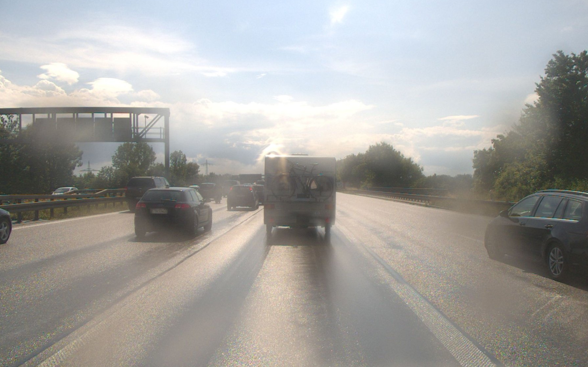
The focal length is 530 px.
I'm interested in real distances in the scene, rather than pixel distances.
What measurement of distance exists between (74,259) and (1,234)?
3904 mm

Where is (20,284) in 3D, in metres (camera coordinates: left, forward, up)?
(4.09, 8.06, -1.45)

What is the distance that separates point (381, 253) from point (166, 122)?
38924mm

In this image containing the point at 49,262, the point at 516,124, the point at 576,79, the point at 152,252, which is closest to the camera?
the point at 49,262

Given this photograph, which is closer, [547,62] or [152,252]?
[152,252]

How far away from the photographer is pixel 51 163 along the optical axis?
74636 mm

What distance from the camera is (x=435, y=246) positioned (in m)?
13.2

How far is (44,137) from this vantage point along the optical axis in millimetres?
48766

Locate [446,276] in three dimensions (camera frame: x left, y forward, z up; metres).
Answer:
(-2.54, 8.80, -1.49)

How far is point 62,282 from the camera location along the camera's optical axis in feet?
27.2

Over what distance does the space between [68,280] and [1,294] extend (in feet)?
4.57

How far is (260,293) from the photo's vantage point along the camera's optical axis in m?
7.51

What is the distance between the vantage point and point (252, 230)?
17.7 metres

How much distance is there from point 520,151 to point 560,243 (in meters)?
30.4

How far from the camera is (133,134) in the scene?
156ft

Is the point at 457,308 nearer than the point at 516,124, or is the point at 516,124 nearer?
the point at 457,308

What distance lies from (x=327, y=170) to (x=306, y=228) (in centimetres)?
182

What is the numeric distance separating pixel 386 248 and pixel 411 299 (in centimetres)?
590

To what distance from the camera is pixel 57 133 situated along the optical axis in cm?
4870

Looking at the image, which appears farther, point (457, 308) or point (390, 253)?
point (390, 253)

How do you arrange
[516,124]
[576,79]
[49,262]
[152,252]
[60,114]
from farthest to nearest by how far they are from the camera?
[60,114], [516,124], [576,79], [152,252], [49,262]

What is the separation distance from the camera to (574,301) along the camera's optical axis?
23.2 ft

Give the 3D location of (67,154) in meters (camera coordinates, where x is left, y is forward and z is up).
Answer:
(31.03, 73.37, 3.80)
